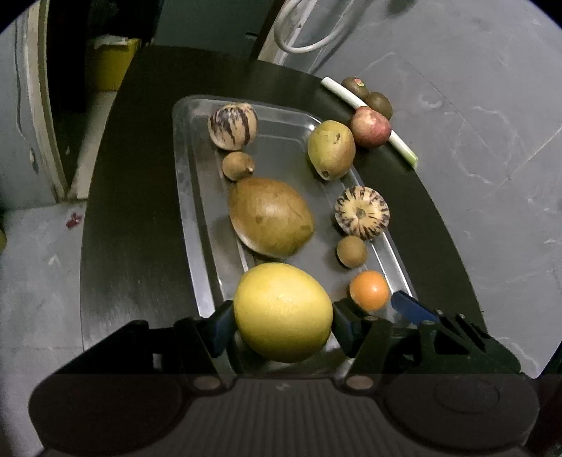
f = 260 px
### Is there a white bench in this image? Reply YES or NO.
NO

### Find the big round yellow citrus and give the pixel.
(282, 311)

